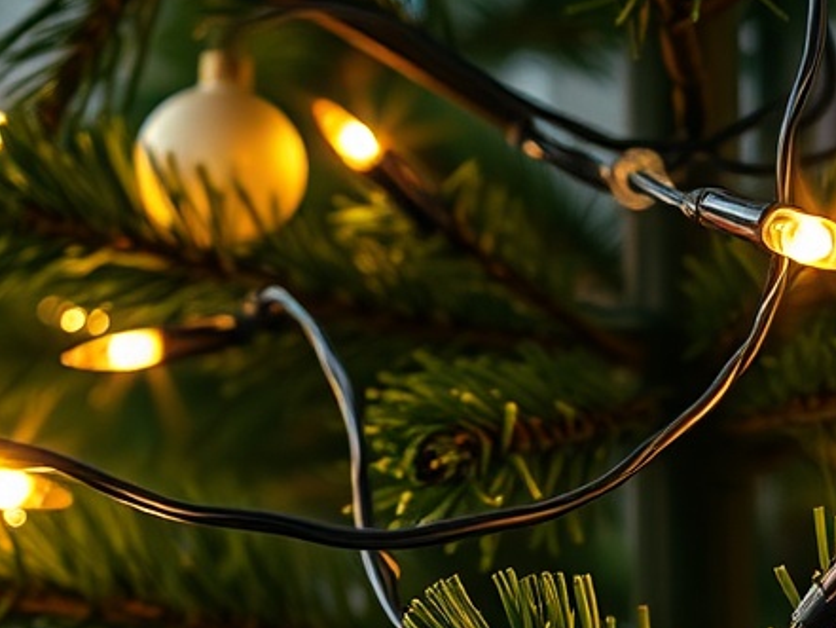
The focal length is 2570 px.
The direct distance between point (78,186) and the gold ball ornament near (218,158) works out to 5.5 cm.
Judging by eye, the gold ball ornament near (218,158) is 67.3 cm from the camera.
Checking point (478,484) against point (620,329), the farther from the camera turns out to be point (620,329).
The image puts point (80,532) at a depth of 64.9 cm.
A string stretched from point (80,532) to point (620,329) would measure 15.0 cm.
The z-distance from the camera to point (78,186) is 62.9 cm.
